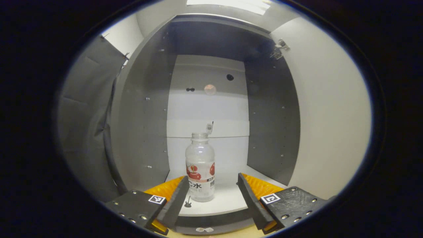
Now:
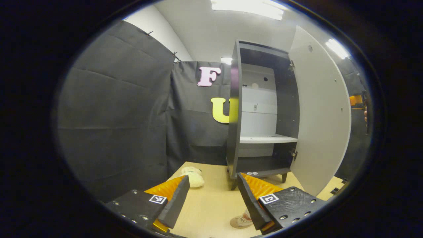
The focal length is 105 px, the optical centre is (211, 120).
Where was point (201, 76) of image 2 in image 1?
hidden
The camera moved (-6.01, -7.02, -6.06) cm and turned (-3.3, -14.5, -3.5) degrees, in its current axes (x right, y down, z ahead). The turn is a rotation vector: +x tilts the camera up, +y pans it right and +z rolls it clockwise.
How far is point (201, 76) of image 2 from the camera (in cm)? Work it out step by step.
In image 1: hidden, so can't triangulate
Depth by eye: about 29.3 cm
